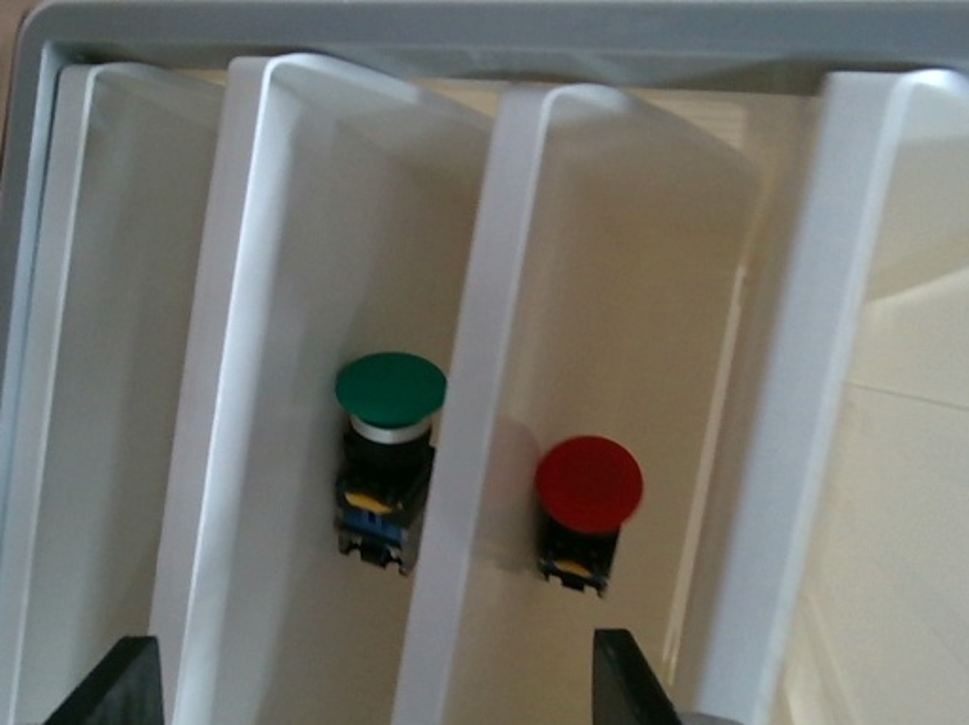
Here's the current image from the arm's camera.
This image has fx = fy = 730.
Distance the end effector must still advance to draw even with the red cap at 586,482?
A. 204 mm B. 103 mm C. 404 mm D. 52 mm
B.
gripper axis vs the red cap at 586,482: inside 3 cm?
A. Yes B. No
B.
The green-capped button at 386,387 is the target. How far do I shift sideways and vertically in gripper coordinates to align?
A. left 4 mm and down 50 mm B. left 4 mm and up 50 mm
B.
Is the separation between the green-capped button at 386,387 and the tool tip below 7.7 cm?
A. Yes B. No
B.
